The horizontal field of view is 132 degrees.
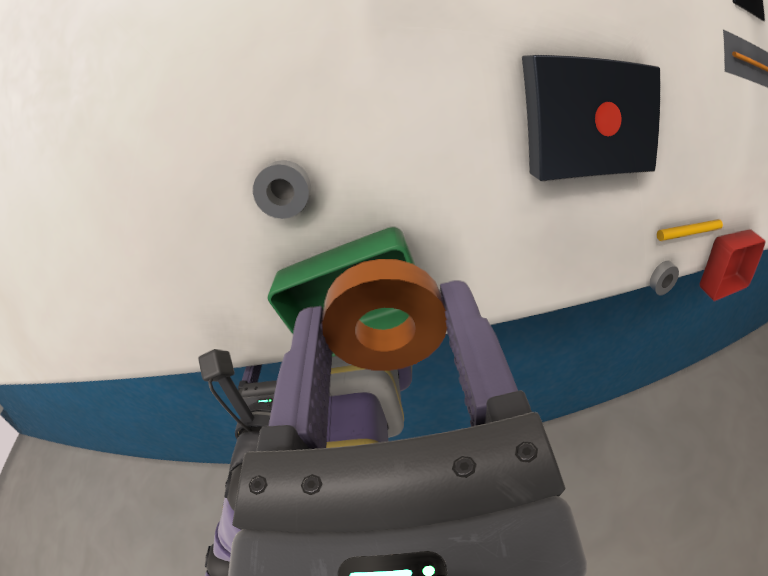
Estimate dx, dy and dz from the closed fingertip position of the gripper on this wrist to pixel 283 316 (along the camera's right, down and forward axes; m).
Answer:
(-0.078, 0.013, 0.121)

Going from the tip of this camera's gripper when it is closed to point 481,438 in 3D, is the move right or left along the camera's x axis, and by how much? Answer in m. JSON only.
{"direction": "right", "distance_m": 0.020}

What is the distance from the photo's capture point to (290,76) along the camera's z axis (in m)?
0.18

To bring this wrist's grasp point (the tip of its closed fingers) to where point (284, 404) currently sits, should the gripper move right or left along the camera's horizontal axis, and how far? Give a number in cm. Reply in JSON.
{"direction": "left", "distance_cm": 2.9}

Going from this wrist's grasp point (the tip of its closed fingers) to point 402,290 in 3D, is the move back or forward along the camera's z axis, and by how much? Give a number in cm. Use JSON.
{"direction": "back", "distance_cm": 2.1}

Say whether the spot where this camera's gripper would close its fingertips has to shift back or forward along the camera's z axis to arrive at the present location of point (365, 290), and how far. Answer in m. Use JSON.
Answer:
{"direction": "back", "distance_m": 0.021}

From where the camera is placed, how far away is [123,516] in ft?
5.35

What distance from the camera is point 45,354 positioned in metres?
0.32

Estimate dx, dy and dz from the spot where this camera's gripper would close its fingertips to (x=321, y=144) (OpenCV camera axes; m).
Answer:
(-0.042, -0.106, 0.078)

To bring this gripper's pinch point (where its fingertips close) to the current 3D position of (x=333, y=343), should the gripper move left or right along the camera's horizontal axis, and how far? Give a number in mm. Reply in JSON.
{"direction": "left", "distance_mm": 19}

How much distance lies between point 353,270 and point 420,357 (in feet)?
0.15

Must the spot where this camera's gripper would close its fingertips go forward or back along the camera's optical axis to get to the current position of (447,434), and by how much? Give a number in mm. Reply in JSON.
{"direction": "back", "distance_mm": 65}

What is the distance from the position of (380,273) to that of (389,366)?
4.3cm

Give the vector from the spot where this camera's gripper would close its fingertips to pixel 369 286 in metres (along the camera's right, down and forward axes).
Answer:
(-0.005, -0.009, -0.022)

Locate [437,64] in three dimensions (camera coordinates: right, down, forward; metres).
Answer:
(0.035, -0.144, 0.180)

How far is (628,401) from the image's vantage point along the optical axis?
5.904 ft

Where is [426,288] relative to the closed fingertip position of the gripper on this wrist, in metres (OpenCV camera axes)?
(0.014, -0.009, -0.020)

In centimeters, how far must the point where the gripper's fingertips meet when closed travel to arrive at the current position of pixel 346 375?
40.8

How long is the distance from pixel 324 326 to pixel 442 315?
0.04m

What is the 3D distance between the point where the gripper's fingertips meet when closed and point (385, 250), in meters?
0.10
